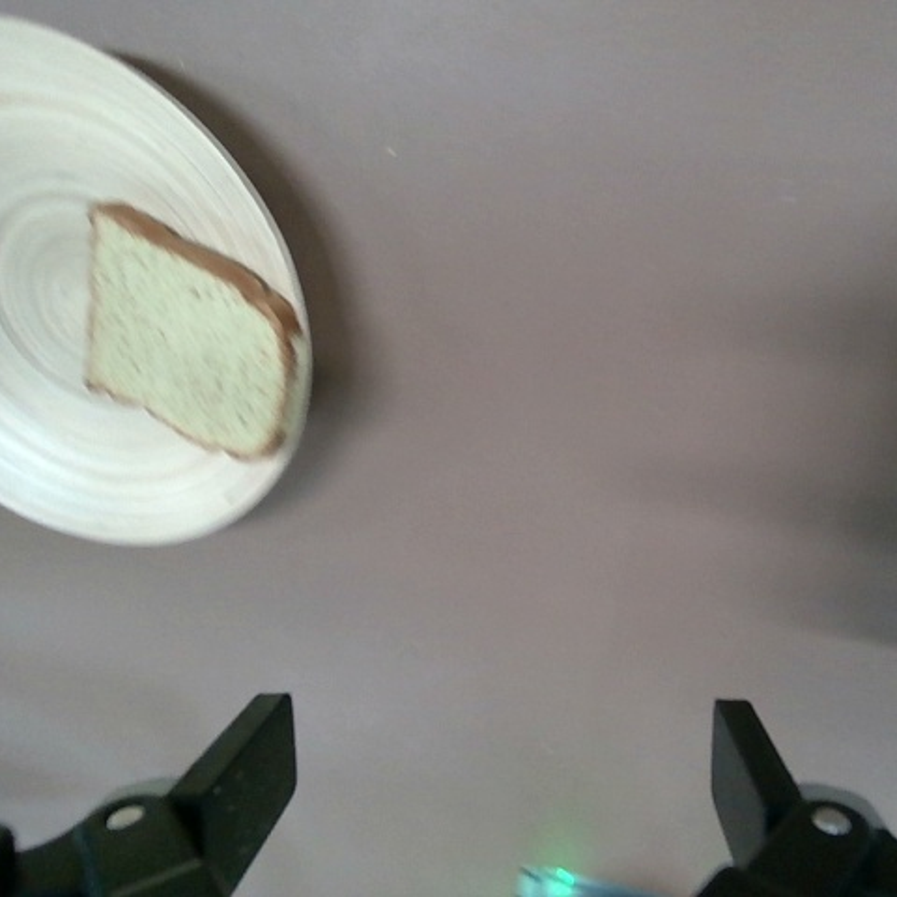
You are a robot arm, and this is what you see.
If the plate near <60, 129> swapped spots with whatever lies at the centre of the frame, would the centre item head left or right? left
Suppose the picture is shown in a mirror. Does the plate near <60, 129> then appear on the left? no
